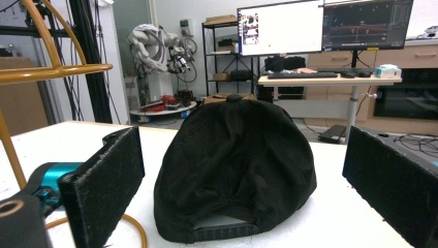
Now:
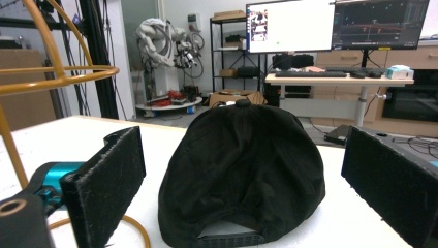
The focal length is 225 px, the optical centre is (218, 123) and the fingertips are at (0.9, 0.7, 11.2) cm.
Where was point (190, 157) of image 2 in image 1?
[184, 152]
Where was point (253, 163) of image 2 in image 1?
[245, 157]
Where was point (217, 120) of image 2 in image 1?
[209, 115]
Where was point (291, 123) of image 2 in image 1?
[281, 116]
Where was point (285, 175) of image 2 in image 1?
[277, 166]
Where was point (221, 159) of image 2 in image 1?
[214, 152]
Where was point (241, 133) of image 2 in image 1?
[232, 127]
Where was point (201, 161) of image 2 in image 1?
[195, 155]
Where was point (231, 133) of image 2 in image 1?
[223, 127]
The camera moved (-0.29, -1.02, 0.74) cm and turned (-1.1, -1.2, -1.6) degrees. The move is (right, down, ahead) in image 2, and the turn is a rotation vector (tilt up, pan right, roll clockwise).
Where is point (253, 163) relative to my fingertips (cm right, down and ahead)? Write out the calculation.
Match in image 1: (245, 157)
Lens distortion: small
With the camera's turn undone = (245, 157) rotated by (1.1, 1.2, 1.6) degrees = (249, 153)
Disparity in y = 153 - 163 = -10 px
Pixels from centre = 153 - 123 = 30 px
Depth = (focal length × move down - pixels from centre × move ahead) / disparity = (225 × (-1.02) - 30 × 0.74) / (-10) = (-229.5 - 22.2) / (-10) = -251.7 / (-10) = 25.2 cm
Right of the camera = (x - centre x) × depth / focal length = (253 - 218) × 25.2 / 225 = 3.9 cm
Down from the camera = (y - centre y) × depth / focal length = (163 - 123) × 25.2 / 225 = 4.5 cm
Offset = (right, down, depth) - fingertips = (3.9, 4.5, 25.2) - (0.9, 0.7, 11.2) = (3.0, 3.8, 14.0) cm
Would closing now pinch that exact spot? no
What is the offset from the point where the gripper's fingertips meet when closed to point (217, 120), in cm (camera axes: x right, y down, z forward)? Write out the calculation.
Match in image 1: (209, 115)
Lens distortion: small, but the shift is too small to rely on once the turn is undone
Depth ≈ 24.2 cm
Right of the camera = (x - centre x) × depth / focal length = (217 - 218) × 24.2 / 225 = -0.1 cm
Down from the camera = (y - centre y) × depth / focal length = (120 - 123) × 24.2 / 225 = -0.3 cm
Offset = (right, down, depth) - fingertips = (-0.1, -0.3, 24.2) - (0.9, 0.7, 11.2) = (-1.0, -1.0, 13.0) cm
Would closing now pinch that exact spot? no
